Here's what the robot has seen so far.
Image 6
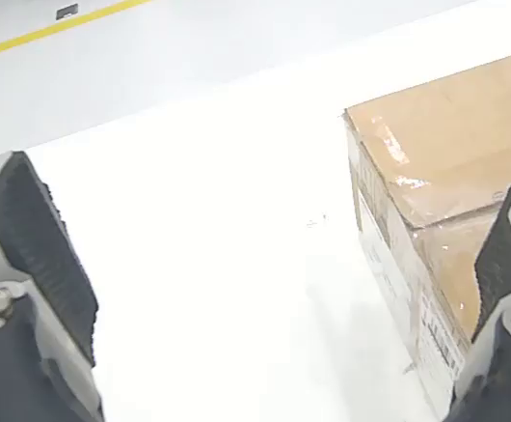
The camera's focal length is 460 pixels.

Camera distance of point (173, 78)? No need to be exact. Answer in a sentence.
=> That's 177 cm.
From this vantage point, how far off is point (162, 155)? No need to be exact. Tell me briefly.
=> Around 60 cm.
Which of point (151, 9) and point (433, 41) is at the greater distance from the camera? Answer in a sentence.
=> Point (151, 9) is further away.
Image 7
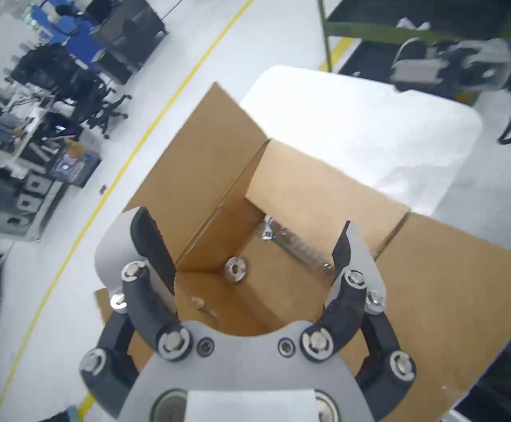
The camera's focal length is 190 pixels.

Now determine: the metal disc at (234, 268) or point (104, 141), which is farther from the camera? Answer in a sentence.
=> Point (104, 141) is deeper.
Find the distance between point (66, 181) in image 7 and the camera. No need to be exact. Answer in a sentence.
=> It's roughly 227 cm from the lens.
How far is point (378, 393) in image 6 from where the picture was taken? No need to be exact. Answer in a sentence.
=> The depth is 38 cm.
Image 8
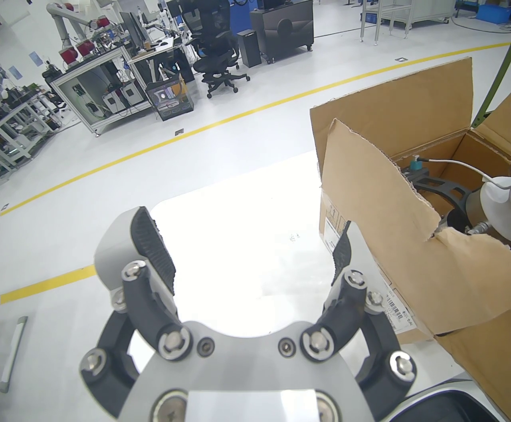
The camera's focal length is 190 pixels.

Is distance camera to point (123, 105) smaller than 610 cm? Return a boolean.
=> true
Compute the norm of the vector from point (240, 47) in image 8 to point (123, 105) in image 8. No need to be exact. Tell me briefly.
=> Roughly 217 cm in a straight line.
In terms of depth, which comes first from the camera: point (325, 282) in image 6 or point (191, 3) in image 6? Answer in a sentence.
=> Point (325, 282) in image 6 sits closer.
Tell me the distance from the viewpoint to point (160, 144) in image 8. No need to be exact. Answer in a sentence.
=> The camera is 224 cm from point (160, 144) in image 8.
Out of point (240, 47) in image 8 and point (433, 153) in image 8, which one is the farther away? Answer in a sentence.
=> Point (240, 47) in image 8 is deeper.
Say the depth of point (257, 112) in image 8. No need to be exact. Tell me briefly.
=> Somewhere near 217 cm.
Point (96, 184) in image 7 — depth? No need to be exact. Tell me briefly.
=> Estimated at 226 cm.
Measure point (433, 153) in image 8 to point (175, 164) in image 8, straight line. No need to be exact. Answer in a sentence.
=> I get 194 cm.
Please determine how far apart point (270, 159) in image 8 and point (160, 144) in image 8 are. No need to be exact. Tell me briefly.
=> approx 145 cm
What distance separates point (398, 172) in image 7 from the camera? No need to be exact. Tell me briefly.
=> Around 38 cm.
